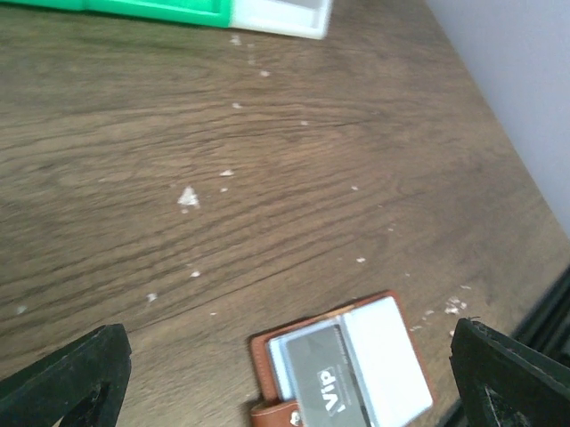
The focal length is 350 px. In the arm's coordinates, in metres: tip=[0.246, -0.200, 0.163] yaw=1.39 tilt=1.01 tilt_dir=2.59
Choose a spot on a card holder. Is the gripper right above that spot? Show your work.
Card holder: at (273, 413)
Going straight down, the gripper lands at: (166, 372)
Error right in the picture ≈ 0.067 m
Error up in the picture ≈ -0.023 m
Picture right, in the arm's axes = (cos(yaw), sin(yaw)) = (cos(1.39), sin(1.39)) = (0.180, 0.984)
Picture up, in the arm's axes = (-sin(yaw), cos(yaw)) = (-0.984, 0.180)
Move = error right × picture right + error up × picture up = 0.067 × (0.180, 0.984) + (-0.023) × (-0.984, 0.180) = (0.035, 0.062) m
New position = tip + move = (0.246, -0.200) + (0.035, 0.062) = (0.281, -0.138) m
Length of the move = √(0.035² + 0.062²) = 0.071 m
Lined up (within 0.02 m)? 0.071 ≥ 0.02, so no
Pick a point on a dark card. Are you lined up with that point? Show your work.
Dark card: at (327, 391)
Going straight down, the gripper lands at: (166, 372)
Error right in the picture ≈ 0.113 m
Error up in the picture ≈ -0.011 m
Picture right, in the arm's axes = (cos(yaw), sin(yaw)) = (cos(1.39), sin(1.39)) = (0.180, 0.984)
Picture up, in the arm's axes = (-sin(yaw), cos(yaw)) = (-0.984, 0.180)
Move = error right × picture right + error up × picture up = 0.113 × (0.180, 0.984) + (-0.011) × (-0.984, 0.180) = (0.031, 0.109) m
New position = tip + move = (0.246, -0.200) + (0.031, 0.109) = (0.277, -0.091) m
Length of the move = √(0.031² + 0.109²) = 0.113 m
Lined up (within 0.02 m)? 0.113 ≥ 0.02, so no
